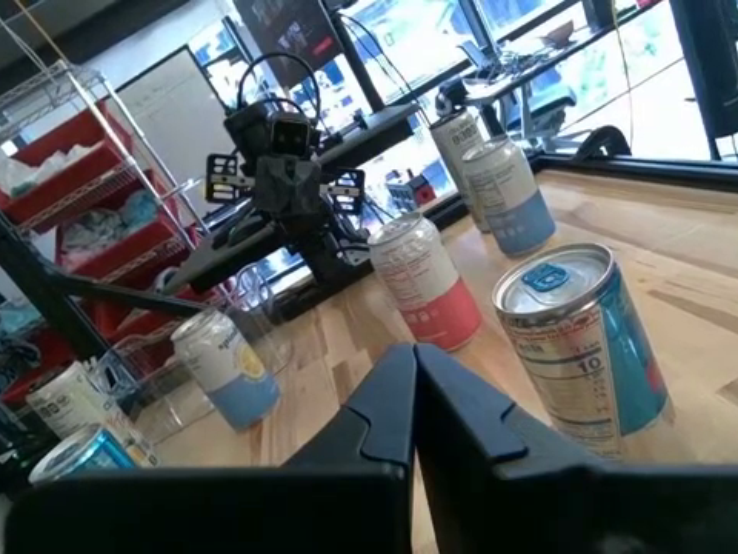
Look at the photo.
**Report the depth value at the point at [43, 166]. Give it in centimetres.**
Approx. 233 cm.

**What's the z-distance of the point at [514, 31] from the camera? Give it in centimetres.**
Approx. 277 cm.

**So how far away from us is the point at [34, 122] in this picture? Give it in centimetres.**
Approx. 253 cm.

